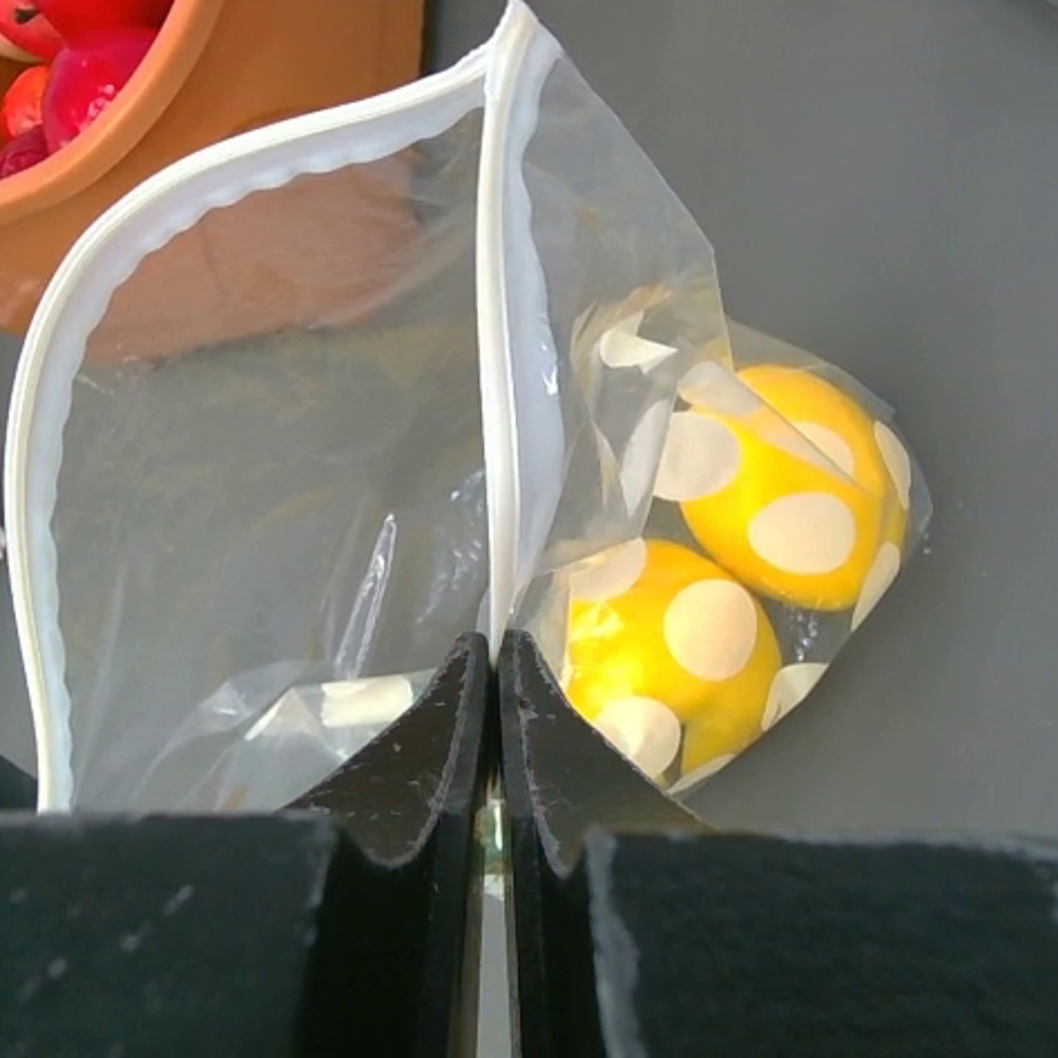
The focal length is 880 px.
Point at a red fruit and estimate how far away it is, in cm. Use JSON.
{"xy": [99, 63], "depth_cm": 30.8}
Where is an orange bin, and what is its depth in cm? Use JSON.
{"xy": [242, 59], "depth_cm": 30.8}
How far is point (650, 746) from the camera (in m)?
0.252
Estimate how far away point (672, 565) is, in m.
0.267
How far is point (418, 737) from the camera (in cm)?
9.6
